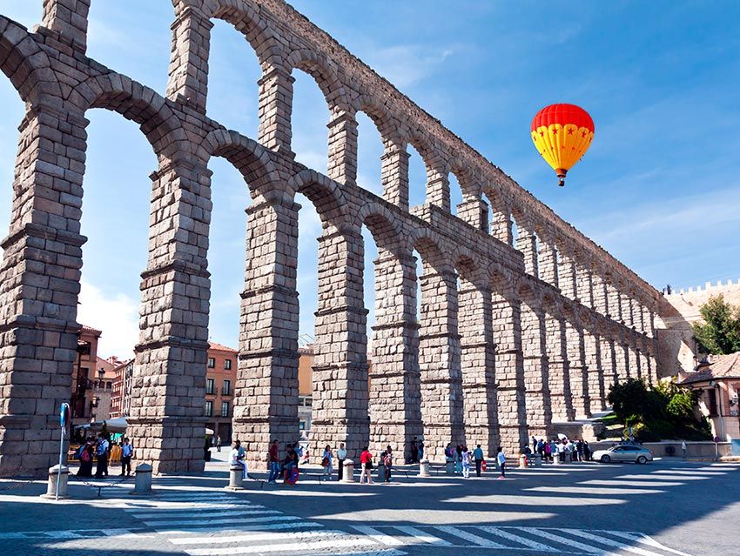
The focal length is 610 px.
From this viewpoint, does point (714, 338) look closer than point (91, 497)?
No

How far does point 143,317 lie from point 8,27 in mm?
9087

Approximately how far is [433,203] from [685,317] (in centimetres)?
5979

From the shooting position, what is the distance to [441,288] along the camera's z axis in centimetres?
3259

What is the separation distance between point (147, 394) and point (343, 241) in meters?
11.2

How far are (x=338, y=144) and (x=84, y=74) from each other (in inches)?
474

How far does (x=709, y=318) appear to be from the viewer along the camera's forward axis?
2854 inches

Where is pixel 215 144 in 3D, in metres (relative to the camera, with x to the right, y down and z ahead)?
(-5.50, -4.78, 21.81)

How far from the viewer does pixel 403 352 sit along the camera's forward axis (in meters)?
28.4

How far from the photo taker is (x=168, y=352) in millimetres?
18406

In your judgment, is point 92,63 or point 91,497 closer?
point 91,497

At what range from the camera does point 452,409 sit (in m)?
30.6

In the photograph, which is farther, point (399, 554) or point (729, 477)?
point (729, 477)

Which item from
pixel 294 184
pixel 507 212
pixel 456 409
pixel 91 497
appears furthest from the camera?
pixel 507 212

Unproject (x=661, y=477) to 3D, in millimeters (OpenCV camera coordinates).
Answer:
(12423, 8505, 26125)

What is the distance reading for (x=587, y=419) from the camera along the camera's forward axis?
4906 centimetres

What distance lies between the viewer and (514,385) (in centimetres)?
3666

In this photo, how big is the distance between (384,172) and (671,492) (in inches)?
762

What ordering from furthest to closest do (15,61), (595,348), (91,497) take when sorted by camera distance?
(595,348) > (15,61) > (91,497)

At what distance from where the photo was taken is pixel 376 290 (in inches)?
1201

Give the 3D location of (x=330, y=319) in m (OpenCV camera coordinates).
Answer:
(-1.71, 1.81, 26.47)

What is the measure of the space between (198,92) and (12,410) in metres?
12.1

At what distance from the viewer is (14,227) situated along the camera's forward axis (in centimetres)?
1708
